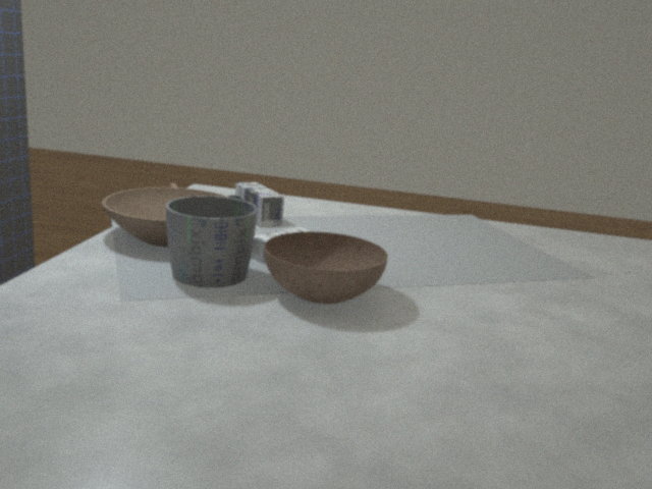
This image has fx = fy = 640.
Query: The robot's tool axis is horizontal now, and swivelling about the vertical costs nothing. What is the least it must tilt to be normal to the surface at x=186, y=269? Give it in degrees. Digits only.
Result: 8
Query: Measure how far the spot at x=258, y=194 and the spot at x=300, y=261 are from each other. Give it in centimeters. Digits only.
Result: 22.6
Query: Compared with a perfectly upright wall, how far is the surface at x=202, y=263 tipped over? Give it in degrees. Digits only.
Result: 7
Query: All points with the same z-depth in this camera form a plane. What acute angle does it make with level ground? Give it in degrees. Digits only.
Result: 73
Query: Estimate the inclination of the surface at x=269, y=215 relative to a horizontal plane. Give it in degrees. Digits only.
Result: 90
